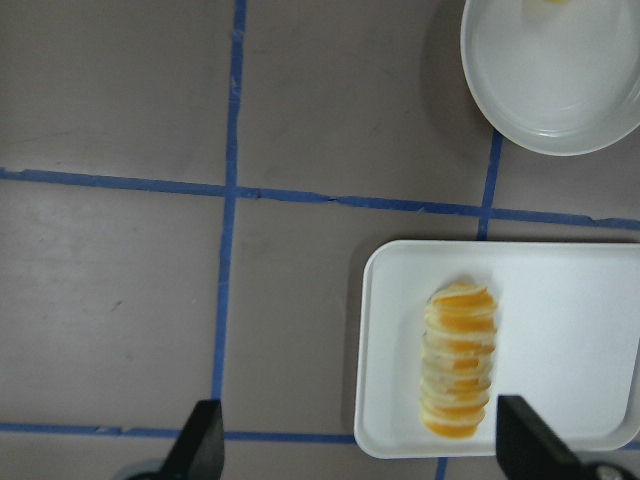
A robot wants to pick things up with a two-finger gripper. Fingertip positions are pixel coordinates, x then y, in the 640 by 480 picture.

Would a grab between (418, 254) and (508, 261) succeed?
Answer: No

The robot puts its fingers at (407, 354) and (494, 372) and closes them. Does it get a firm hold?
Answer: Yes

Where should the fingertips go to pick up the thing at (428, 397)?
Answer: [[409, 354], [495, 357]]

